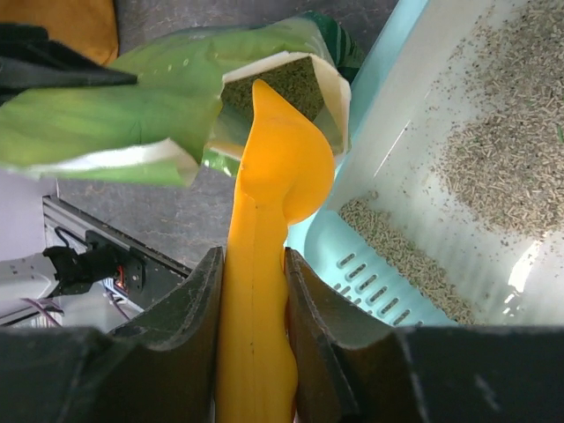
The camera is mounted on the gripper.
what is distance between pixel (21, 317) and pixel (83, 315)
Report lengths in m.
0.147

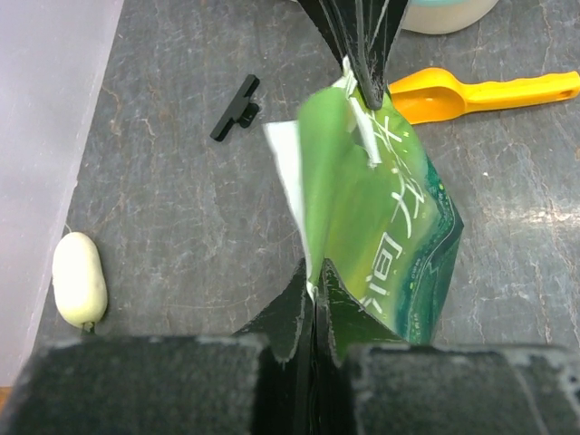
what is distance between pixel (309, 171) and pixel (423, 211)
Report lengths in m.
0.132

